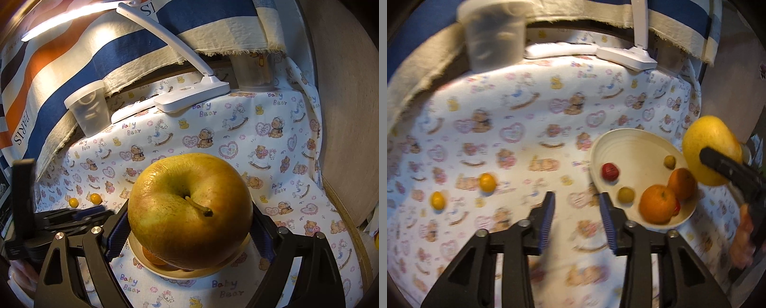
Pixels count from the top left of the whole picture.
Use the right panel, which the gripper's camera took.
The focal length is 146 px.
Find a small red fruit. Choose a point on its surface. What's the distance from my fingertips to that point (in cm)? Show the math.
Where the fingertips would meet: pixel (575, 196), depth ≈ 13.1 cm
Small red fruit: pixel (609, 171), depth ≈ 19.4 cm
Forward = object depth − fingertip depth = 19.4 − 13.1 = 6.3 cm
Right of the fingertips ≈ 4.7 cm
Down from the fingertips ≈ -1.7 cm
Total distance = √(forward² + right² + down²) = √(6.3² + 4.7² + (-1.7)²) = 8.0 cm
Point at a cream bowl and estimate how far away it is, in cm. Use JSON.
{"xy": [633, 140], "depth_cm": 26.3}
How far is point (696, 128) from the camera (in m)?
0.112
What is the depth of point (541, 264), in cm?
12.5
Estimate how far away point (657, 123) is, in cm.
28.6
